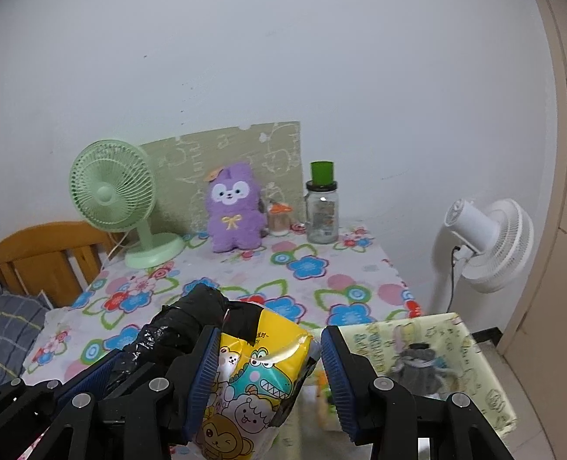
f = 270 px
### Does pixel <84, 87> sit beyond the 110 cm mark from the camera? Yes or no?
no

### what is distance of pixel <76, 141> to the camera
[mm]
Close to 619 mm.

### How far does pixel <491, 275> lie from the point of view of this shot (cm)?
53.7 cm or so.

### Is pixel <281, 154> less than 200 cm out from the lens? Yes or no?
yes

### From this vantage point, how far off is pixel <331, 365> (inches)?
Its depth is about 3.7 in.

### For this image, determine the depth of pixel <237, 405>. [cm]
It's roughly 8.6 cm from the lens.

